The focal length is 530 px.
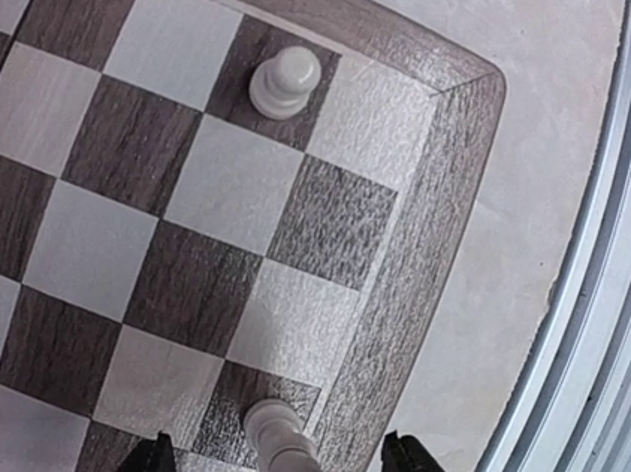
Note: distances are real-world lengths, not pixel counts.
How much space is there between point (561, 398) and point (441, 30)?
6.18 inches

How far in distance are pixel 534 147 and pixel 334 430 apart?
5.02 inches

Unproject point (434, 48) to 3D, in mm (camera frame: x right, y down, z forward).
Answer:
(37, -57, 152)

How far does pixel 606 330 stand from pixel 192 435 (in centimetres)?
17.6

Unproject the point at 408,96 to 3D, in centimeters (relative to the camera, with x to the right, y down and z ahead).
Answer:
(2.8, -4.1, 15.1)

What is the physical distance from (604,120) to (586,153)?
19mm

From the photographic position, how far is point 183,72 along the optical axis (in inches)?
5.27

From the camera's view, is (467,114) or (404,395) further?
(404,395)

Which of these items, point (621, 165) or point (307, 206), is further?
point (621, 165)

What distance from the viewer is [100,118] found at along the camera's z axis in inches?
5.09

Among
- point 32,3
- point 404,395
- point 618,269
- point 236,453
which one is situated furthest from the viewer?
point 618,269

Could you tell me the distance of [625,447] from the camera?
214mm

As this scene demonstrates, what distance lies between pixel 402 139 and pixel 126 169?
78mm

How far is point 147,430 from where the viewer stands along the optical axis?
0.454ft

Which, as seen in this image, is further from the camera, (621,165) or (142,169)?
(621,165)

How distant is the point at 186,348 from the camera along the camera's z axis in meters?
0.14

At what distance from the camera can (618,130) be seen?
203 mm

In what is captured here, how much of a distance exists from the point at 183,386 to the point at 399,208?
0.08m

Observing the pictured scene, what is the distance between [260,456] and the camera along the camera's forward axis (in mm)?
126

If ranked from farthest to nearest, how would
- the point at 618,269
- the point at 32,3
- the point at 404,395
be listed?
the point at 618,269, the point at 404,395, the point at 32,3

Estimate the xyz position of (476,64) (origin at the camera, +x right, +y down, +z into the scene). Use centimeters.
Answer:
(5.2, -5.3, 15.6)

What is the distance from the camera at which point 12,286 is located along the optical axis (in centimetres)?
12.6

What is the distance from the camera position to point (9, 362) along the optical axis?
0.13 meters
